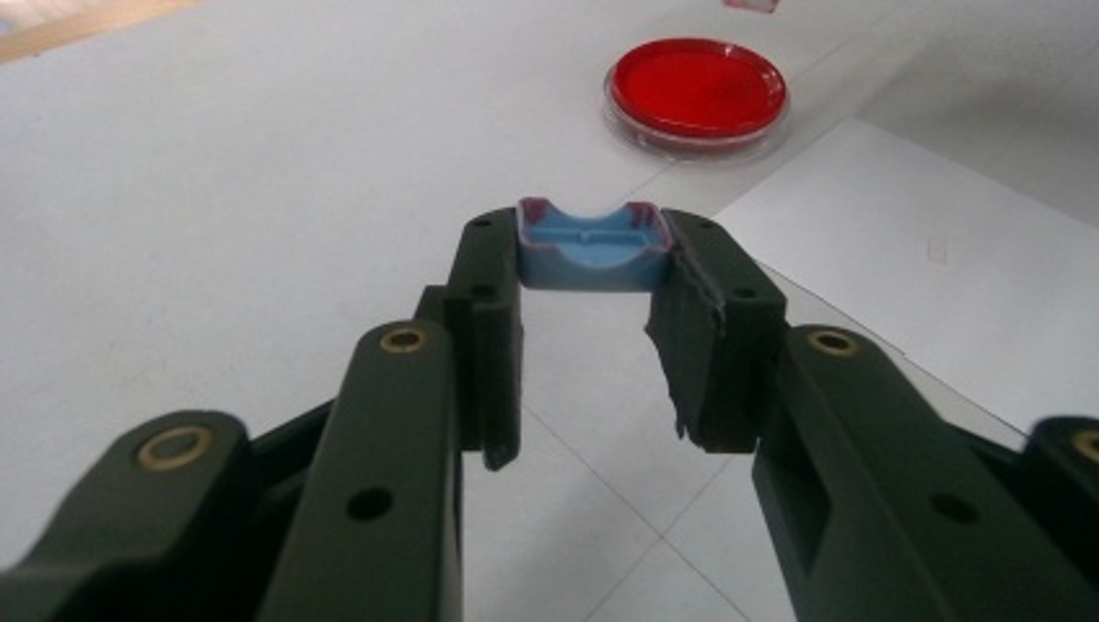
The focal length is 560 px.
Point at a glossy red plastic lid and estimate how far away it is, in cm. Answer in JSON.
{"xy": [695, 86], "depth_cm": 24.8}
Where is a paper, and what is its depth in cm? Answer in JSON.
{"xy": [960, 265], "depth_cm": 19.7}
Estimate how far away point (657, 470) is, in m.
0.153
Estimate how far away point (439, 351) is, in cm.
6.8
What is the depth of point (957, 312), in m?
0.184
